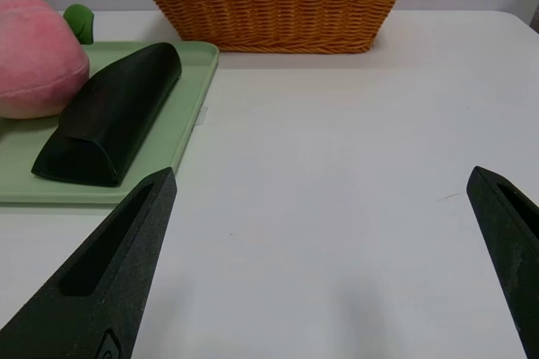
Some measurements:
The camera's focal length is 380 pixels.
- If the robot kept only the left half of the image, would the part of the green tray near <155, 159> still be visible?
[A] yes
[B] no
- A
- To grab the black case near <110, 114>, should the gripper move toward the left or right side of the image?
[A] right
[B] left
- B
